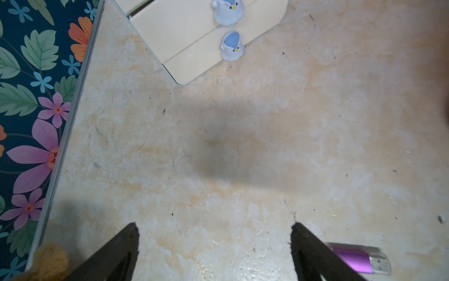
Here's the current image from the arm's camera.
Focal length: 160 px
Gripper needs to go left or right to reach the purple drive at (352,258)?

right

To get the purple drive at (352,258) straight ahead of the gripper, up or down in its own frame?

down

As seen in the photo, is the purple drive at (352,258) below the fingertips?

yes

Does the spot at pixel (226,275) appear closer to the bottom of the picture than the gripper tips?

yes

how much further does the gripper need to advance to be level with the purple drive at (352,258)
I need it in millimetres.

about 25 millimetres

